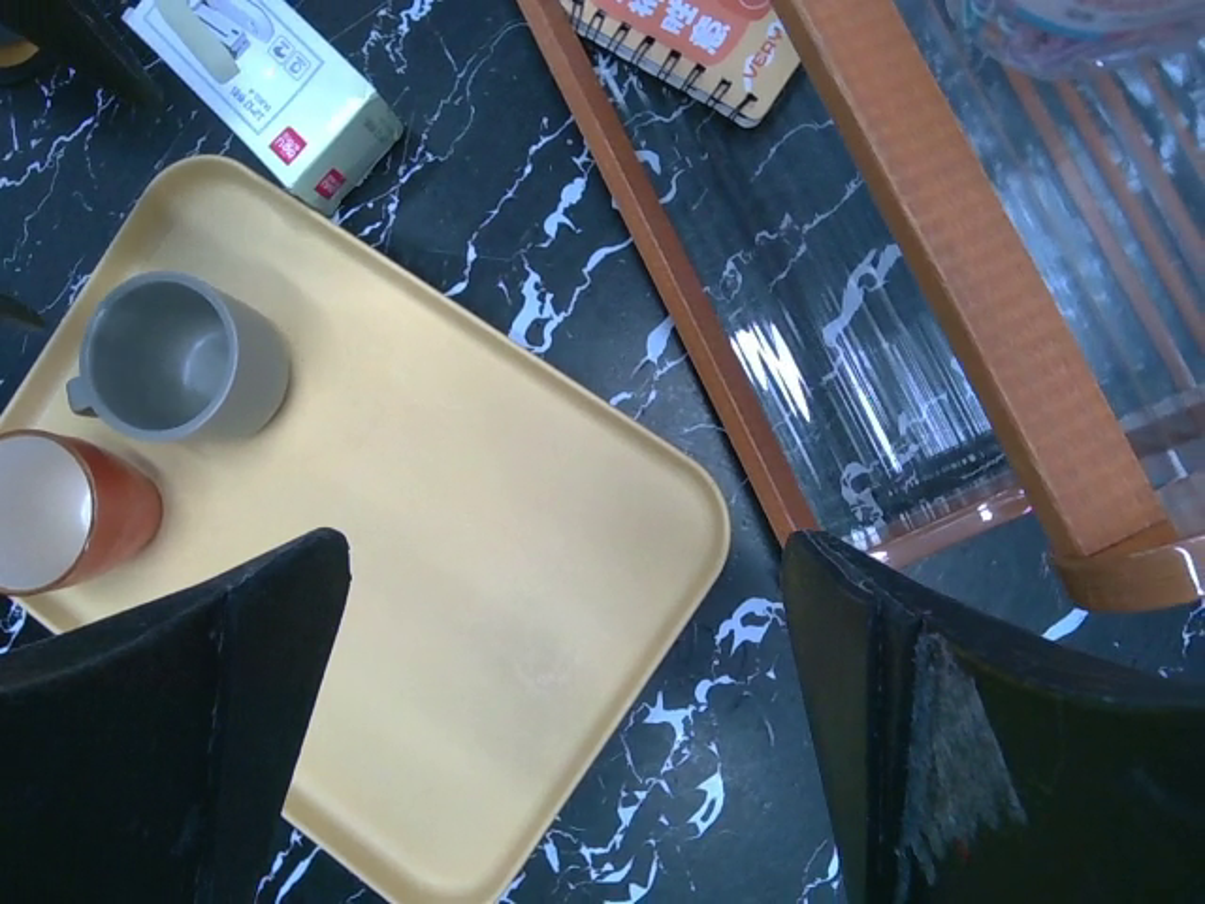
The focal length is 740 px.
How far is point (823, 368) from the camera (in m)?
0.306
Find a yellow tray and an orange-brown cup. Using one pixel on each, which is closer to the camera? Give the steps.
Yellow tray: pixel (537, 545), depth ≈ 31.4 cm
Orange-brown cup: pixel (81, 509), depth ≈ 28.1 cm
Depths: 28.1 < 31.4
Answer: orange-brown cup
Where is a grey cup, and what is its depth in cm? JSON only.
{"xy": [181, 362], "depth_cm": 32.4}
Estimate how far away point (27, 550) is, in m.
0.282
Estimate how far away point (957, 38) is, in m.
0.153
